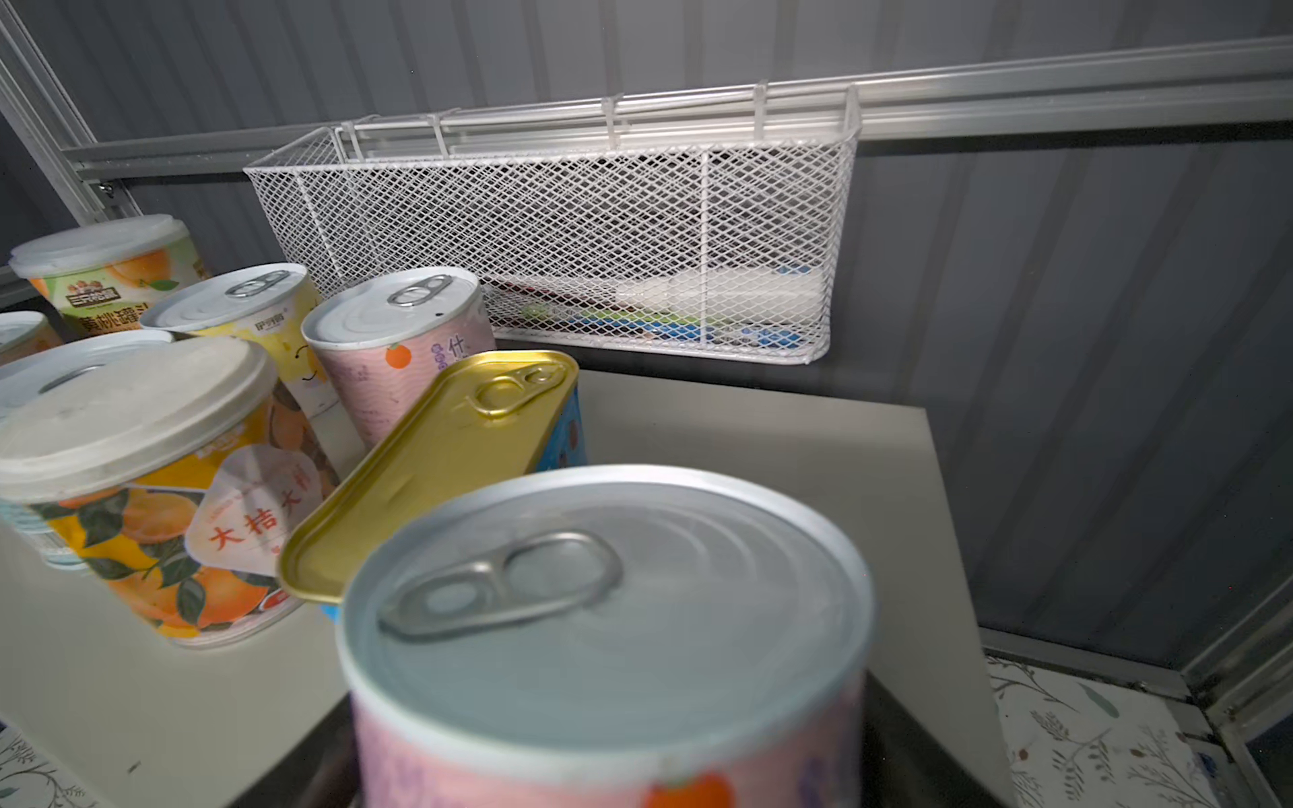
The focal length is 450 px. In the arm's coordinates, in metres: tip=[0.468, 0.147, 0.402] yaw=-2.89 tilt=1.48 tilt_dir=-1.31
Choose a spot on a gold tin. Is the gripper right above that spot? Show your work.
Gold tin: pixel (491, 425)
Going straight down, the gripper lands at: (630, 744)
Error right in the image ≈ -0.039 m
Error up in the image ≈ 0.065 m
Image right, in the arm's axes = (cos(yaw), sin(yaw)) = (cos(-2.89), sin(-2.89)) = (-0.969, -0.249)
Image up, in the arm's axes = (-sin(yaw), cos(yaw)) = (0.249, -0.969)
Move = error right · image right + error up · image up = -0.039 · (-0.969, -0.249) + 0.065 · (0.249, -0.969) = (0.054, -0.053) m
Target = tip + move = (0.468, 0.147) + (0.054, -0.053) = (0.522, 0.094) m
Distance to move = √(0.054² + (-0.053)²) = 0.076 m
Lined up (within 0.02 m)? 0.076 ≥ 0.02, so no
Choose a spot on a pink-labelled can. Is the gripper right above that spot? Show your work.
Pink-labelled can: pixel (406, 324)
Going straight down, the gripper lands at: (630, 744)
Error right in the image ≈ -0.085 m
Error up in the image ≈ 0.120 m
Image right, in the arm's axes = (cos(yaw), sin(yaw)) = (cos(-2.89), sin(-2.89)) = (-0.969, -0.249)
Image up, in the arm's axes = (-sin(yaw), cos(yaw)) = (0.249, -0.969)
Move = error right · image right + error up · image up = -0.085 · (-0.969, -0.249) + 0.120 · (0.249, -0.969) = (0.112, -0.095) m
Target = tip + move = (0.468, 0.147) + (0.112, -0.095) = (0.580, 0.052) m
Distance to move = √(0.112² + (-0.095)²) = 0.147 m
Lined up (within 0.02 m)? 0.147 ≥ 0.02, so no
